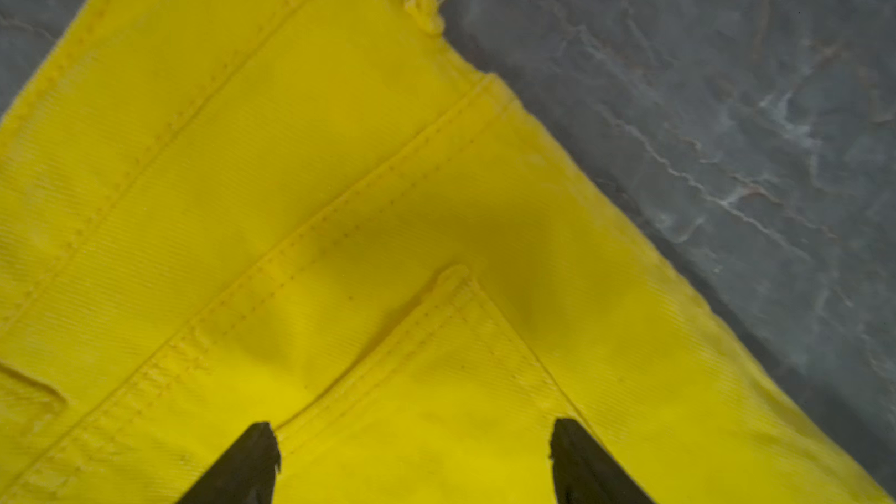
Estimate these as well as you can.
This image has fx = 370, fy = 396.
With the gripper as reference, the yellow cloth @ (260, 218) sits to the left.
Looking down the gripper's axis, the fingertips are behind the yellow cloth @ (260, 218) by 3 cm.
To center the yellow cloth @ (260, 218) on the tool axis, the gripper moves 4 cm to the left and 4 cm up.
